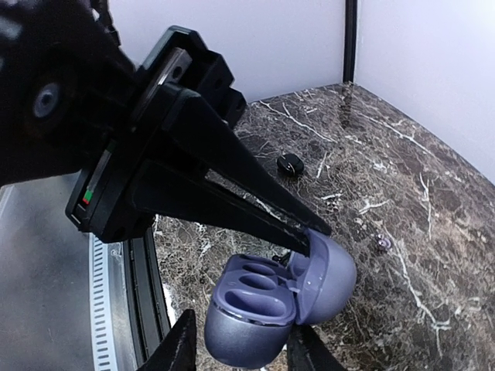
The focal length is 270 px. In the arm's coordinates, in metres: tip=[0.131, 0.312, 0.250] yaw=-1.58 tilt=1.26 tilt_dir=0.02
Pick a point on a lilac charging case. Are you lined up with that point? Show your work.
Lilac charging case: at (261, 297)
Where the gripper would land, going straight down: (241, 320)
Gap right in the picture ≈ 0.009 m
Gap up in the picture ≈ 0.000 m
Picture right, in the arm's axes = (cos(yaw), sin(yaw)) = (cos(-1.58), sin(-1.58)) = (-0.009, -1.000)
Picture up, in the arm's axes = (-sin(yaw), cos(yaw)) = (1.000, -0.009)
Move = gap right × picture right + gap up × picture up = 0.009 × (-0.009, -1.000) + 0.000 × (1.000, -0.009) = (0.000, -0.009) m
New position = tip + move = (0.131, 0.312) + (0.000, -0.009) = (0.131, 0.303) m
Length of the move = √(0.000² + (-0.009)²) = 0.009 m
Lined up (within 0.02 m)? 0.009 < 0.02, so yes
